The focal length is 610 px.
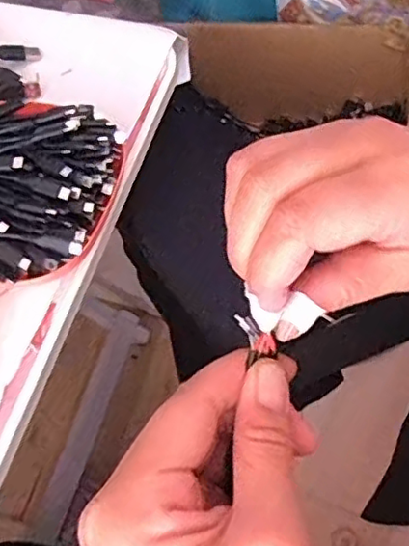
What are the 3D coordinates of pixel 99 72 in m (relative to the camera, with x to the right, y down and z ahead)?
(-0.088, -0.168, 0.497)

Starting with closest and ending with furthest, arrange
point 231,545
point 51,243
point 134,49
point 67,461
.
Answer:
point 231,545
point 51,243
point 134,49
point 67,461

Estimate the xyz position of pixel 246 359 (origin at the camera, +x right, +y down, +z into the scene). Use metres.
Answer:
(0.016, 0.030, 0.228)

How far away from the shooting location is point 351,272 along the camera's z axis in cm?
22.3

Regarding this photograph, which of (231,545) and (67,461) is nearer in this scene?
(231,545)

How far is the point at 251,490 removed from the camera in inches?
7.81

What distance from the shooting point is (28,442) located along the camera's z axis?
885 mm

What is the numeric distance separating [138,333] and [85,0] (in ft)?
1.759

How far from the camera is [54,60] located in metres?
0.504

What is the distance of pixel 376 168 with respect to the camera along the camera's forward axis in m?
0.201

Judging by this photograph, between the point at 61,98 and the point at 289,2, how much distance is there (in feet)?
1.304

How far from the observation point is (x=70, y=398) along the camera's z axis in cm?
90.0

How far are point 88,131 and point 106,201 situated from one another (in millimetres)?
48

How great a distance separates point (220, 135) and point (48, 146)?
1.516 ft

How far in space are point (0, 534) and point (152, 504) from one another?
29.60 inches

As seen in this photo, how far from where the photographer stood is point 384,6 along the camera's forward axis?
70.5 cm

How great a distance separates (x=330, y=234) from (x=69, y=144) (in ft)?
0.774

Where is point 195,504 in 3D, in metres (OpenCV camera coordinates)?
(-0.002, 0.068, 0.200)

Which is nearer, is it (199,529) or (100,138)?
(199,529)

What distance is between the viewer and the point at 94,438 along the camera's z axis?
0.893 m

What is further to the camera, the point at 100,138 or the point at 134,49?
the point at 134,49

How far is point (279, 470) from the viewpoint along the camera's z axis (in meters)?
0.202

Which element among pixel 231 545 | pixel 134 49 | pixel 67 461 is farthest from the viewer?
pixel 67 461
